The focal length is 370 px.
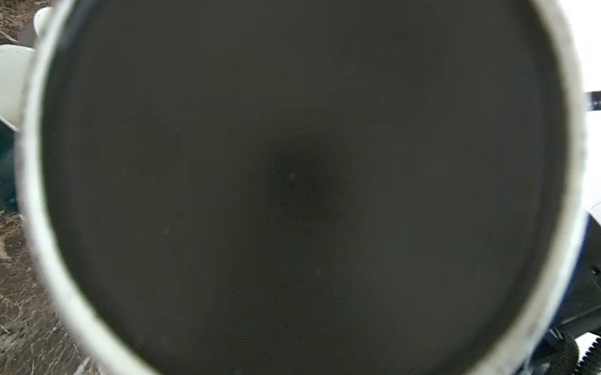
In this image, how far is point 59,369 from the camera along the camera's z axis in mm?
286

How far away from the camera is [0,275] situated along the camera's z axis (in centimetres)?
28.2

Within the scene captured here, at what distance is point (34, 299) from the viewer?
0.962 ft

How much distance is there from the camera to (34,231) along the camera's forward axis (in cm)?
6.4

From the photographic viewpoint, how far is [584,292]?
0.208 meters

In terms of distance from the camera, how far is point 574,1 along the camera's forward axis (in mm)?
476

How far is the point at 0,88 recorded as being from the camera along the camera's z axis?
0.748 feet

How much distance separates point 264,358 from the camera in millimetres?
66
